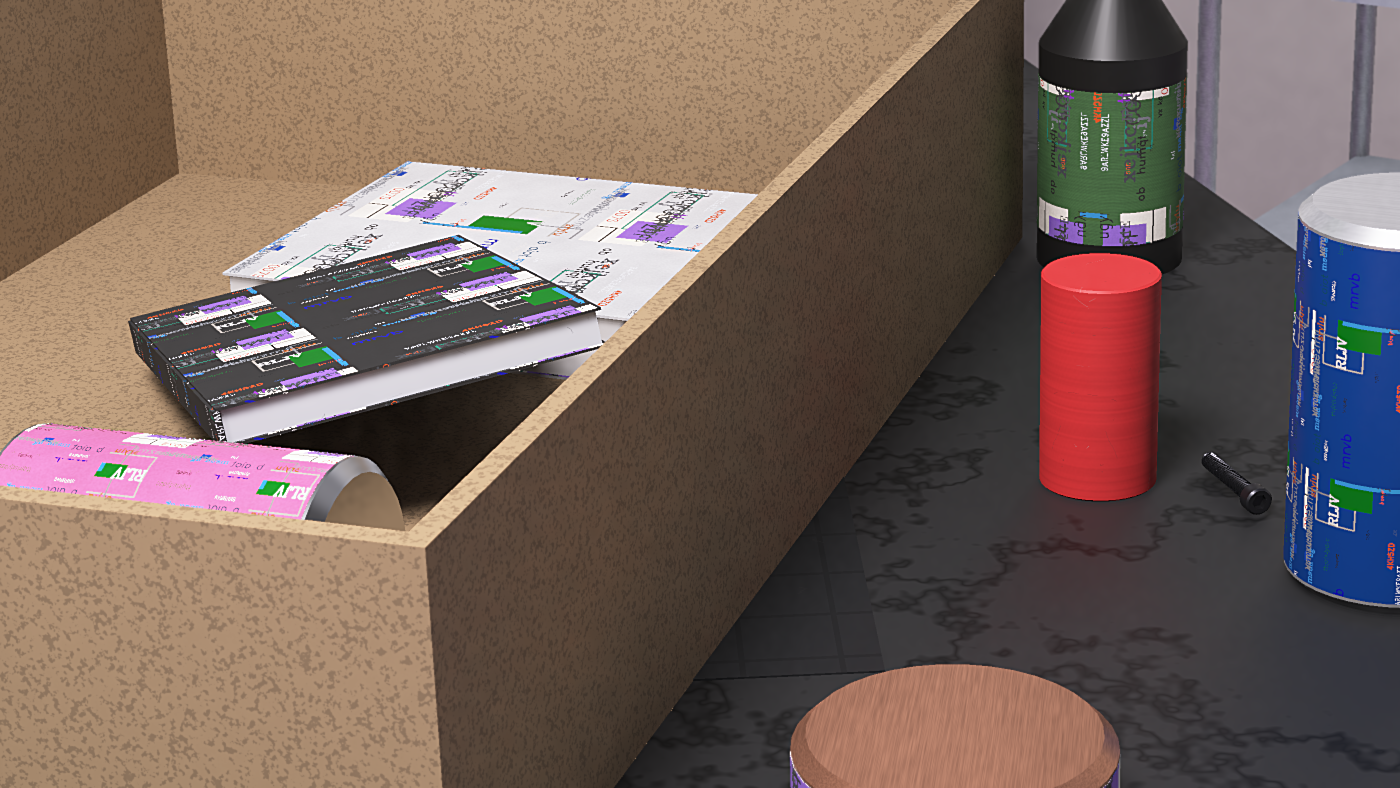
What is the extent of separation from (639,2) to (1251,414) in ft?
1.136

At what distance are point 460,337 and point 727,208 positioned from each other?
0.263 metres

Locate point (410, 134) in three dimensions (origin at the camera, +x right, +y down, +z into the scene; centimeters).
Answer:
(-12.8, -11.5, 132.0)

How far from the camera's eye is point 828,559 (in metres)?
0.955

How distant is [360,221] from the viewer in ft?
3.945

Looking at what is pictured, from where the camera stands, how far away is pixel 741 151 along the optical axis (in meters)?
1.271

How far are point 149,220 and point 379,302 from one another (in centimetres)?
29.2

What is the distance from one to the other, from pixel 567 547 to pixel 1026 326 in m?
0.419

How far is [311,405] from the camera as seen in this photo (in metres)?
0.942

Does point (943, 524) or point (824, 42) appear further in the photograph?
point (824, 42)

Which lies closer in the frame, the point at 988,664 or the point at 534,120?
the point at 988,664

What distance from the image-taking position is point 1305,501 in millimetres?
909

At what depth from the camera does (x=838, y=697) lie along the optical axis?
790mm

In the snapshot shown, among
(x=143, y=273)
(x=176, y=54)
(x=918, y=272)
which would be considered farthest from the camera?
(x=176, y=54)

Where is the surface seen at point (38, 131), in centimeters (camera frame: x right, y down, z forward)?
(-27.7, -11.0, 124.9)

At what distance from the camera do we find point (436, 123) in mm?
1314

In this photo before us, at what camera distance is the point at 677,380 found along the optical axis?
84.1cm

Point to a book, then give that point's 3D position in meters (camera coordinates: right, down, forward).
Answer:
(359, 337), at (-0.113, -0.019, 0.992)
